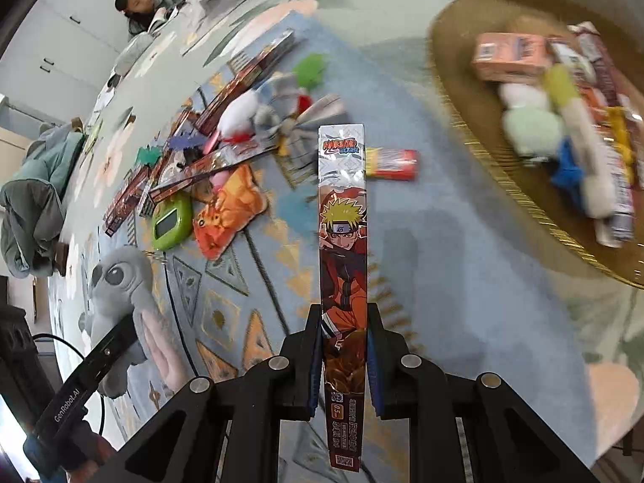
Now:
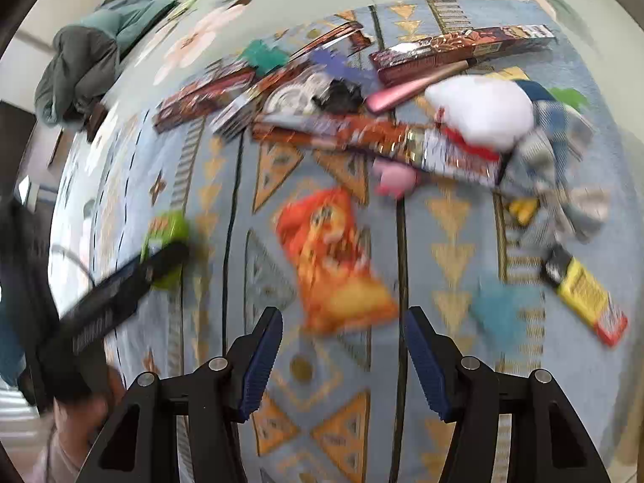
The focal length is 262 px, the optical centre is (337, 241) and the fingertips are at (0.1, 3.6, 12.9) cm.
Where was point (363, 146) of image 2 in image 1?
[199, 174]
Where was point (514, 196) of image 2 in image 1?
[271, 146]
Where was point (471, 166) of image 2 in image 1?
[249, 148]
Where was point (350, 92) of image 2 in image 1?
[194, 151]
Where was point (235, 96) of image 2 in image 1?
[143, 187]
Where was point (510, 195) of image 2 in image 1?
[270, 147]
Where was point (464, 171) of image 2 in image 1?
[247, 153]
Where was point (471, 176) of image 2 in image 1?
[251, 152]
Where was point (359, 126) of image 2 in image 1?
[193, 165]
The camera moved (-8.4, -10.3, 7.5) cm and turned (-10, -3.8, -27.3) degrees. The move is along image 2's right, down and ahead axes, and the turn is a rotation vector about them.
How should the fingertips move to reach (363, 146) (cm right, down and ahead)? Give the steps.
In image 1: (199, 174)
Lens distortion: too large to triangulate
Depth by eye ≈ 14.3 cm
Right of the camera ≈ 1.5 cm
Down from the camera ≈ -5.5 cm
From the fingertips = (right, down, depth) - fingertips = (1.5, -5.5, 14.3) - (0.1, 3.6, 12.9) = (1.4, -9.1, 1.4) cm
Between the fingers? no
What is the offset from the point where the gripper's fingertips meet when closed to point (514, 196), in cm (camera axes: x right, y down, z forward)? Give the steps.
In image 1: (271, 146)
Lens distortion: too large to triangulate
Depth by eye ≈ 11.3 cm
Right of the camera ≈ 9.4 cm
Down from the camera ≈ -2.4 cm
From the fingertips = (right, down, depth) - fingertips = (9.4, -2.4, 11.3) - (0.1, 3.6, 12.9) = (9.3, -6.0, -1.6) cm
Between the fingers? no
